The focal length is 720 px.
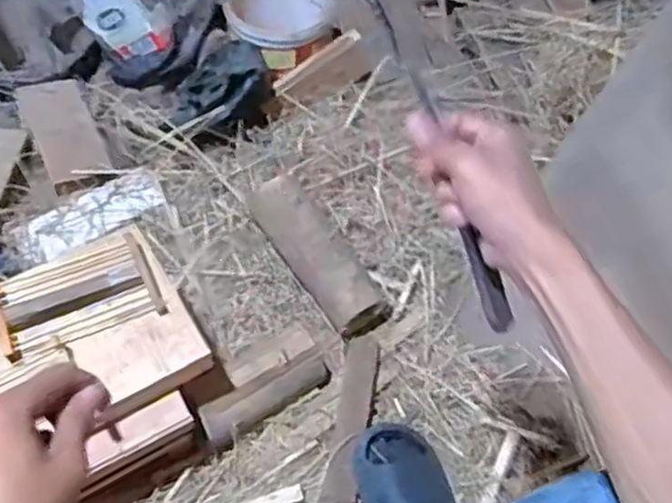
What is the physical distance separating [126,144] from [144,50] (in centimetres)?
15.8

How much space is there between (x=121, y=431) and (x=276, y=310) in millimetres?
307

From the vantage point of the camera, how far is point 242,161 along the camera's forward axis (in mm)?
1105

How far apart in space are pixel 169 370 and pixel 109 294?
11.3 cm

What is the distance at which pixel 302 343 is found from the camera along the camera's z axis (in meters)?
0.90

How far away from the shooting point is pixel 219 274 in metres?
1.02

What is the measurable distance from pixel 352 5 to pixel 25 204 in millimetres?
712

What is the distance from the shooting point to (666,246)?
0.85 metres

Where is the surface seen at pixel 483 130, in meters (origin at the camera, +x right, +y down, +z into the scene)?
(0.101, -0.082, 0.488)

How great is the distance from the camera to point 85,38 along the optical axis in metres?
1.22

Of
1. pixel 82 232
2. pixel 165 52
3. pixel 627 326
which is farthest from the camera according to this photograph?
pixel 165 52

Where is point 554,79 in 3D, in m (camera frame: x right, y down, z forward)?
(0.370, -0.292, 1.214)

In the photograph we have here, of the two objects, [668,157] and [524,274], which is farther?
[668,157]

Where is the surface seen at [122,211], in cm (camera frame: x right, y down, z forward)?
(-31.8, -6.0, 106.5)

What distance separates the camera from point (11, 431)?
1.181 feet

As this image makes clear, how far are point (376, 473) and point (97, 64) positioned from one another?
84.6 cm

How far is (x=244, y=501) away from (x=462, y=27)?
2.994 ft

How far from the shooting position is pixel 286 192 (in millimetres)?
988

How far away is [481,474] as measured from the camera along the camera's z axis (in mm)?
878

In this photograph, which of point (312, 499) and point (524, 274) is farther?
point (312, 499)

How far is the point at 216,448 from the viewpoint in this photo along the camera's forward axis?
2.809ft

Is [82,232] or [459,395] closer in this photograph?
[459,395]

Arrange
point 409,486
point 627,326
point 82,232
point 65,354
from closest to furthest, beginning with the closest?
point 627,326 < point 65,354 < point 409,486 < point 82,232
